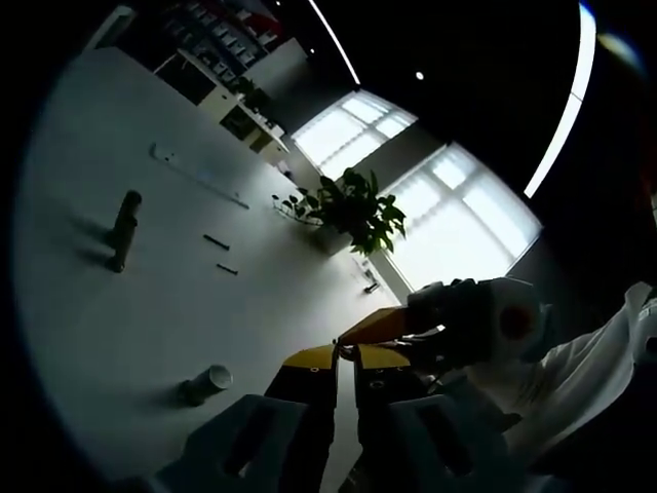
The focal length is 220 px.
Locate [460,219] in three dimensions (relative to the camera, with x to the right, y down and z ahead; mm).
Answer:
(1435, -377, 2345)

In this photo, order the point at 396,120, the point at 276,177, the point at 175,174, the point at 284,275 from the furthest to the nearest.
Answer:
1. the point at 396,120
2. the point at 276,177
3. the point at 284,275
4. the point at 175,174

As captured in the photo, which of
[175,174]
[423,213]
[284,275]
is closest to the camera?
[175,174]

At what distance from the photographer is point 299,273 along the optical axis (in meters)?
0.526

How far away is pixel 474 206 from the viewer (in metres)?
2.296

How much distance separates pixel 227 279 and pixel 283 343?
0.414 feet

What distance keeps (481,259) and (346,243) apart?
2.049 meters

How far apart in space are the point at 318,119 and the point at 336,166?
59.29 inches

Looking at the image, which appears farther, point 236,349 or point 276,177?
point 276,177

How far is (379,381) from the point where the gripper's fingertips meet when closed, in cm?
4.2

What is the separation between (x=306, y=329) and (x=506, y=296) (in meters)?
0.332

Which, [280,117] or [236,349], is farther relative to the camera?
[280,117]

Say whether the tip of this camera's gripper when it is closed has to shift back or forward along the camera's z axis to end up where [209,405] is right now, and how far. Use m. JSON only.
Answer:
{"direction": "forward", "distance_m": 0.018}

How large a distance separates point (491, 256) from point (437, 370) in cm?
256.0

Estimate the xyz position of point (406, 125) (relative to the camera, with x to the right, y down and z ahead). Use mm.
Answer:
(1058, -2059, 3066)

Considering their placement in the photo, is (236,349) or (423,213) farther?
(423,213)

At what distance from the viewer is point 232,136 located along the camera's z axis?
31.96 inches

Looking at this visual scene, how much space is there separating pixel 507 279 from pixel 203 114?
1053 millimetres

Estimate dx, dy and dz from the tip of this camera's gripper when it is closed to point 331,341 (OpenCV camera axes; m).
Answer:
(-0.026, 0.130, 0.307)

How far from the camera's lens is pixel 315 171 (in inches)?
134.46

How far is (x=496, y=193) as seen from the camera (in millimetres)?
2207

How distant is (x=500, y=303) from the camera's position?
0.447 ft

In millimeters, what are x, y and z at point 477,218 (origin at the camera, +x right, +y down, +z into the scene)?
(1651, -390, 2256)

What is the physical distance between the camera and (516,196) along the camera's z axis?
6.743 ft

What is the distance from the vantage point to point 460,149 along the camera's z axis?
8.268ft

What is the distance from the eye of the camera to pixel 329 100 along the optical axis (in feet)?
13.131

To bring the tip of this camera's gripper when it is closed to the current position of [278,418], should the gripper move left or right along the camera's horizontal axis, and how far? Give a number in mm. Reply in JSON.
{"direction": "left", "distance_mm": 23}
